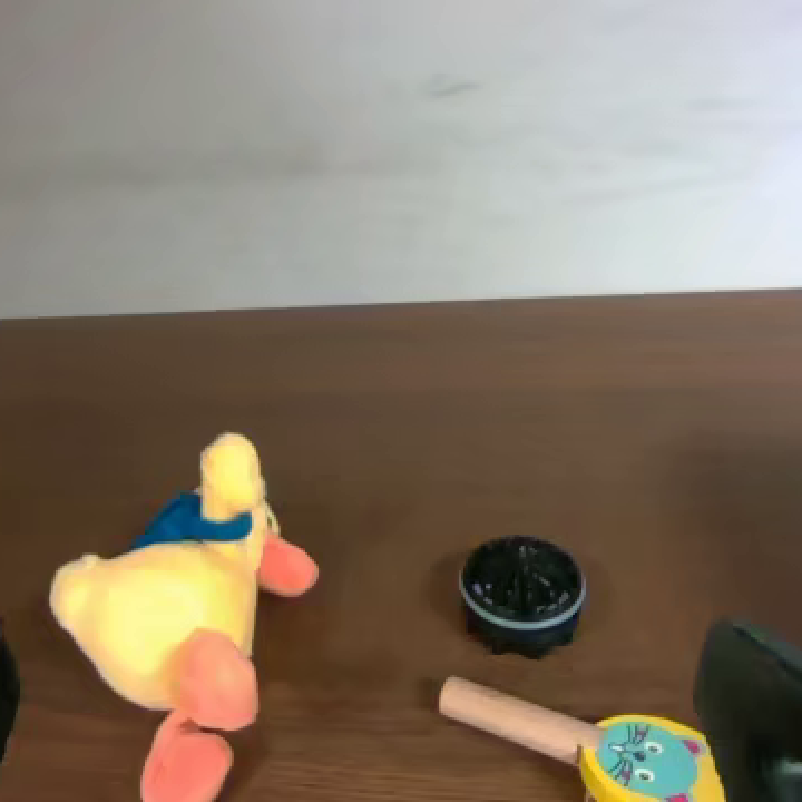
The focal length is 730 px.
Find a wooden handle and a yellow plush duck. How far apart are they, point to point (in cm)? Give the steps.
Wooden handle: pixel (529, 725), depth ≈ 25.8 cm
Yellow plush duck: pixel (152, 609), depth ≈ 26.7 cm
Gap across the image ≈ 14.3 cm
Depth gap = 26.7 − 25.8 = 0.9 cm
Straight-line distance = √(gap across the image² + depth gap²) = √(14.3² + 0.9²) = 14.3 cm
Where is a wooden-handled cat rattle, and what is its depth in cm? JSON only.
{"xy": [638, 756], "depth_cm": 23.8}
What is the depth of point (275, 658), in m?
0.313
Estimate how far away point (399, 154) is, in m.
0.568
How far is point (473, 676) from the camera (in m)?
0.294
